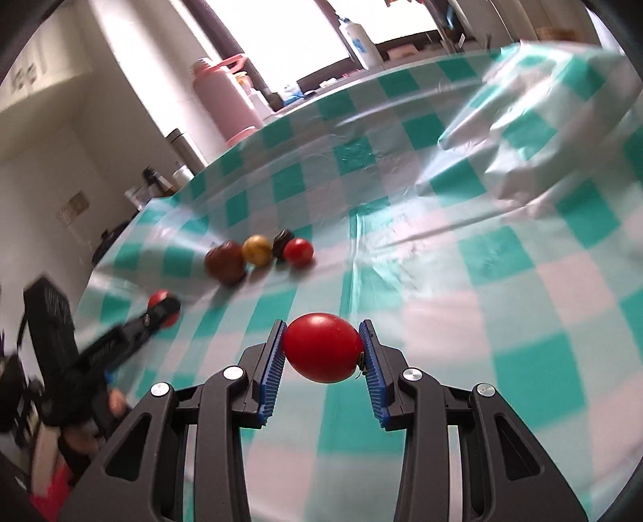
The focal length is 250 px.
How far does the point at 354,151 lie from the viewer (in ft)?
1.088

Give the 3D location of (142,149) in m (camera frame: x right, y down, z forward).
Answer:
(-0.652, -0.417, 0.638)

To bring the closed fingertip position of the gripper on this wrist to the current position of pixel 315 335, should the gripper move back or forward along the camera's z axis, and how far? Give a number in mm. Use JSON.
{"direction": "back", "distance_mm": 28}

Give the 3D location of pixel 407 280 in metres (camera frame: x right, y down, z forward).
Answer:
(0.071, 0.012, 0.200)

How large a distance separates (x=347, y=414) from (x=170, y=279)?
357mm

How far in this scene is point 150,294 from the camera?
34.8 centimetres

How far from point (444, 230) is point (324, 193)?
184 millimetres

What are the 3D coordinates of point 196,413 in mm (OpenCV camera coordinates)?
(-42, 49, 64)

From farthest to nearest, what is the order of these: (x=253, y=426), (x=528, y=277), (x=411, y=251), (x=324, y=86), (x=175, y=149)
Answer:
(x=324, y=86)
(x=175, y=149)
(x=411, y=251)
(x=528, y=277)
(x=253, y=426)

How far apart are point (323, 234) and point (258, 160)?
0.204m

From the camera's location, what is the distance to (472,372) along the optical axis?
4.67 inches

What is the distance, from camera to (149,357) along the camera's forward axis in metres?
0.323

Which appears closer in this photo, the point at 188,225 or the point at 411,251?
the point at 411,251

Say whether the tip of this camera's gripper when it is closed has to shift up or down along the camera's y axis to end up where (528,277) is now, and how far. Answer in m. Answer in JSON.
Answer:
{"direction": "up", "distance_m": 0.028}

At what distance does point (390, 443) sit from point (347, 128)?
387 millimetres

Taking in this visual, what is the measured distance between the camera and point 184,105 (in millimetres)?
739

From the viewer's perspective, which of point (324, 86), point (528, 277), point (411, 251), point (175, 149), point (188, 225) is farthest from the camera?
point (324, 86)

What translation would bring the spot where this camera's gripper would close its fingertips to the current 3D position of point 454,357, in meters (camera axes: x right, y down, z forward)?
(0.081, 0.021, 0.003)

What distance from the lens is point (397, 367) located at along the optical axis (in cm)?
8.5

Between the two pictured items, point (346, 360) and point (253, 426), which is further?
point (346, 360)

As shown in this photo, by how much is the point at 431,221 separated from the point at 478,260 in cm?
7.7

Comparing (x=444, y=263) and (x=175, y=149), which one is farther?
(x=175, y=149)

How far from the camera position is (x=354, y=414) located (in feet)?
0.449

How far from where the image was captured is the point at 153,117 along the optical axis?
59.9 centimetres

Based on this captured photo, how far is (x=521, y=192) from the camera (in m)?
0.176

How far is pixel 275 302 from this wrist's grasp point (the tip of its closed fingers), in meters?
0.151

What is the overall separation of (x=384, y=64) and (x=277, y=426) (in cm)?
110.1
